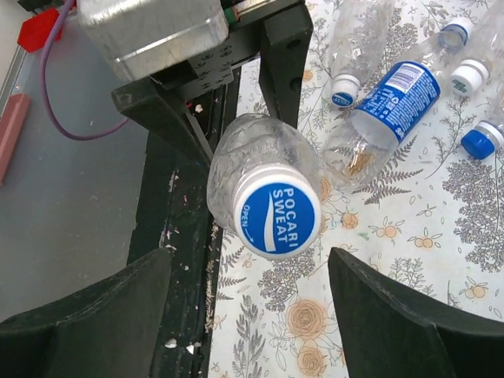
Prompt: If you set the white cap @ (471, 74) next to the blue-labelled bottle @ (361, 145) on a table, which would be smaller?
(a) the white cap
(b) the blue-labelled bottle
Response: (a) the white cap

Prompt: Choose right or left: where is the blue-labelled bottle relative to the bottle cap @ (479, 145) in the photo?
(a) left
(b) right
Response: (a) left

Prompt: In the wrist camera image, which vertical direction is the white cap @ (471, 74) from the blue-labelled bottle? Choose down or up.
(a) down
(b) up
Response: (b) up

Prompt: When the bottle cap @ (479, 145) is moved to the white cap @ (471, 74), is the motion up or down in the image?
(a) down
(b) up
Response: (b) up

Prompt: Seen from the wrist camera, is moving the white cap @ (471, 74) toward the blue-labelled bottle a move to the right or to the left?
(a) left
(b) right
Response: (a) left

